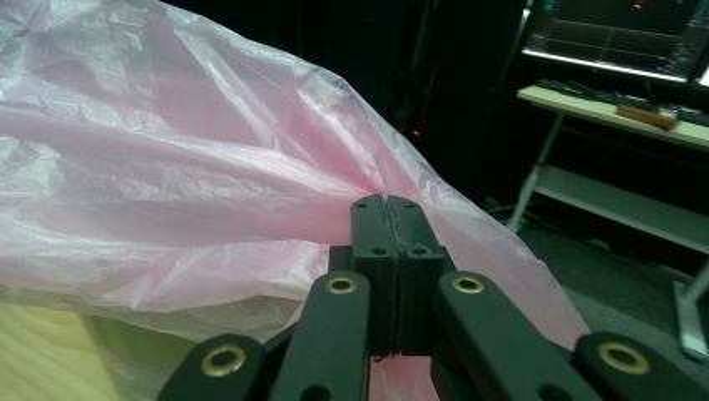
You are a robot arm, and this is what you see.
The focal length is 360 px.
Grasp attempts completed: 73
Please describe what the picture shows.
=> A black robotic gripper with closed jaws is pinching a sheet of translucent pinkish plastic, with a light-coloured desk and a screen in the dark background.
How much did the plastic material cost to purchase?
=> The price of the plastic cannot be determined from the photo.
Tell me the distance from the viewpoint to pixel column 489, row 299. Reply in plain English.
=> It's roughly 0.07 metres from the lens.
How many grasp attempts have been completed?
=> A total of 73 grasp attempts have been completed.
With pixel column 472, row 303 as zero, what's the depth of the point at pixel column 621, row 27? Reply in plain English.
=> 1.33 metres farther.
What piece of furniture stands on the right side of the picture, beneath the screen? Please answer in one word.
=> Desk
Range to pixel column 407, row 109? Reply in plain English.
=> 1.99 metres from the camera.
